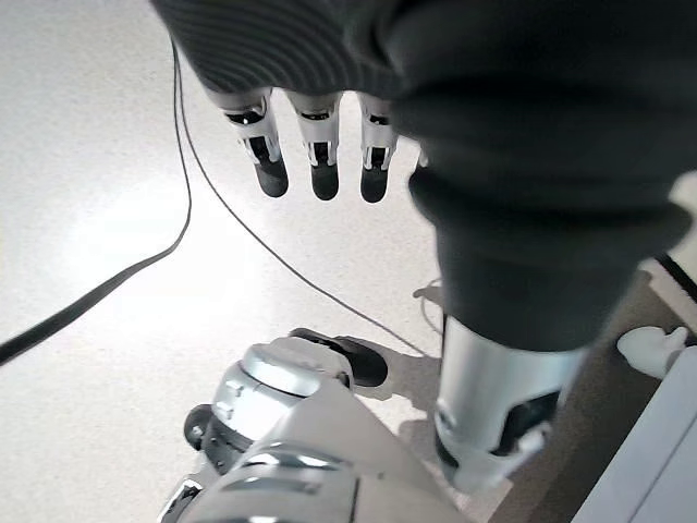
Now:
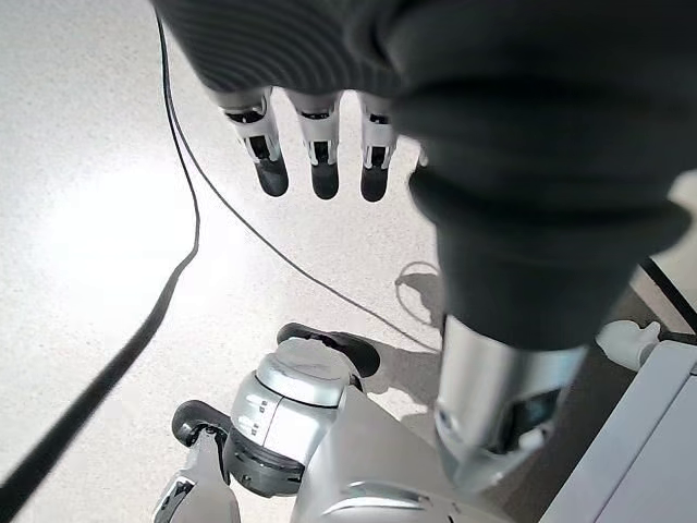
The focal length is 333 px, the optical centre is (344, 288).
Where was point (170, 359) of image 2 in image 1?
[180, 365]
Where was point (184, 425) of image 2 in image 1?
[195, 428]
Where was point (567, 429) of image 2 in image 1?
[591, 442]
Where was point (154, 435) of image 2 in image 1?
[163, 442]
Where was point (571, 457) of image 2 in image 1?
[595, 472]
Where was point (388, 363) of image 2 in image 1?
[397, 371]
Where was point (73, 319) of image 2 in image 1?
[89, 326]
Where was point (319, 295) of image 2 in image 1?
[327, 302]
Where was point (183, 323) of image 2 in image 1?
[193, 329]
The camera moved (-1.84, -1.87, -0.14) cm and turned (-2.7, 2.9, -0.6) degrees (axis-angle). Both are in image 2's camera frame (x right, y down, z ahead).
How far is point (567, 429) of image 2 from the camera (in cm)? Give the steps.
Same point in image 1: (591, 442)
Lens distortion: small
Without the rotation = (591, 442) rotated by (2.7, -2.9, 0.6) degrees = (560, 421)
Disparity in y = 421 − 429 = -8 px, too small to triangulate
Depth ≈ 75.4 cm
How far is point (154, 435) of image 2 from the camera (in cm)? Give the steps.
Same point in image 1: (163, 442)
Lens distortion: small
Without the rotation = (163, 442) rotated by (2.7, -2.9, 0.6) degrees = (143, 426)
Disparity in x = 143 − 154 = -11 px
Pixels from centre = 143 − 344 = -201 px
Depth = (focal length × move right − pixels from centre × move ahead) / disparity = (333 × (-1.84) − (-201) × (-0.14)) / (-11) = (-612.72 − 28.14) / (-11) = -640.86 / (-11) = 58.3 cm
